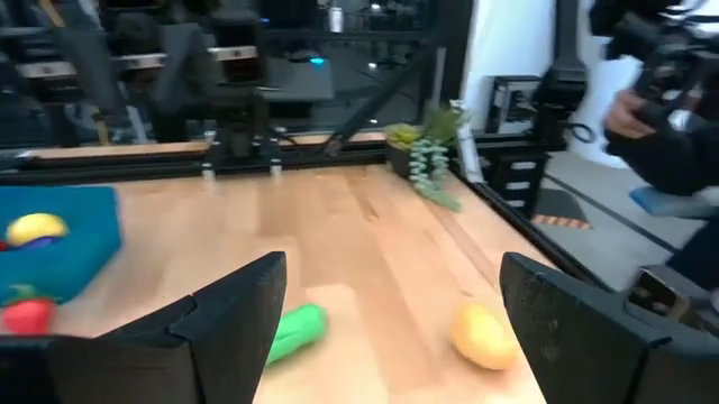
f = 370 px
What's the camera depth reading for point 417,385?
Looks like 10.7 inches.
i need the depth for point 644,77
I'd say 16.9 inches.
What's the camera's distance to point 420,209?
It's roughly 20.3 inches from the lens.
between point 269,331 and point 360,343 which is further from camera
Farther: point 360,343
